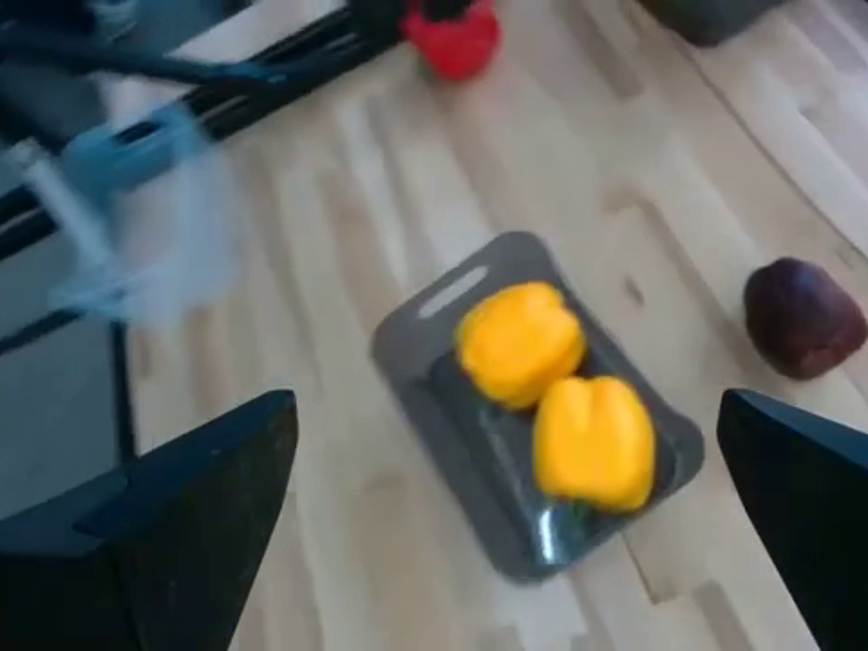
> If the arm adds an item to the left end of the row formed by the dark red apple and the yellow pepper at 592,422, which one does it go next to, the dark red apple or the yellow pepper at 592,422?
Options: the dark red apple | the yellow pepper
the yellow pepper
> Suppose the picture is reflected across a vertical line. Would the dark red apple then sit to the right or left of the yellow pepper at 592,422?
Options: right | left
left
